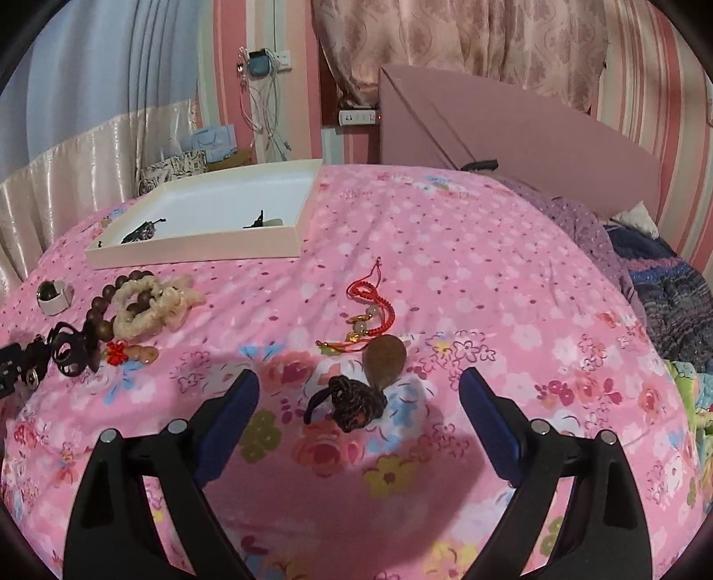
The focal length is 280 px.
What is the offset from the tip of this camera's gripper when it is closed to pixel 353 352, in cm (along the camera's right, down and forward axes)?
(-0.4, 0.1, 4.2)

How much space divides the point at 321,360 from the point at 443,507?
0.11 meters

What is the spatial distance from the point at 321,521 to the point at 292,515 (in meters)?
0.01

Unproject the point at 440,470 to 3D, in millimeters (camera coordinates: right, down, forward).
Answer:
(41, 87, 111)

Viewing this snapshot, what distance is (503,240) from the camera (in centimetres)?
27.5

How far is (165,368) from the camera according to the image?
15.4cm

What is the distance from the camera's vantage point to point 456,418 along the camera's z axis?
5.21 inches

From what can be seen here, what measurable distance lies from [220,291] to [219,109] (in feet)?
3.66

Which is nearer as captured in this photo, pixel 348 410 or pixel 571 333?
pixel 348 410

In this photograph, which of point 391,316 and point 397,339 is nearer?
point 397,339

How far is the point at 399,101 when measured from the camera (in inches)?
32.09

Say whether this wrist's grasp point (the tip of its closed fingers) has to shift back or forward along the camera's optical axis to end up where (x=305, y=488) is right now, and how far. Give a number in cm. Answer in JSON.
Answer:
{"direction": "back", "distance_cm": 2.4}

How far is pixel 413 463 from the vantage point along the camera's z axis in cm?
11.5

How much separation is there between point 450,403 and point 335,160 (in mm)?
1123

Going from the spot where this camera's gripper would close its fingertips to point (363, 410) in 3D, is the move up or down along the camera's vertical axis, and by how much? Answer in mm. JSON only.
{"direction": "down", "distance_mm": 23}

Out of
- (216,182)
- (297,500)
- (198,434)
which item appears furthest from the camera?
(216,182)

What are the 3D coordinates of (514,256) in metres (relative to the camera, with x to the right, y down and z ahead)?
(0.163, -0.039, 0.251)

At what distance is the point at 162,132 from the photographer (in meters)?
0.72

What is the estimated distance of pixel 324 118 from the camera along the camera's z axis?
940 mm

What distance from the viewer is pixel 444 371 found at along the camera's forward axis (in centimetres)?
15.8

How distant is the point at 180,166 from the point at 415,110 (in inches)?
32.57

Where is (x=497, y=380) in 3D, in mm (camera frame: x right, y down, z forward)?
(87, 54, 149)

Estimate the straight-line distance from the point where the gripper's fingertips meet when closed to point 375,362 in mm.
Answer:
34

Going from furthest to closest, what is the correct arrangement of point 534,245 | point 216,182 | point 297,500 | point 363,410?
point 216,182, point 534,245, point 363,410, point 297,500

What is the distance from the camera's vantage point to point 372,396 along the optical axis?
135mm

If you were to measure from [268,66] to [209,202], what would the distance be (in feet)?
2.72

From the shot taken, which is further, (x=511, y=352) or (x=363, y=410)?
(x=511, y=352)
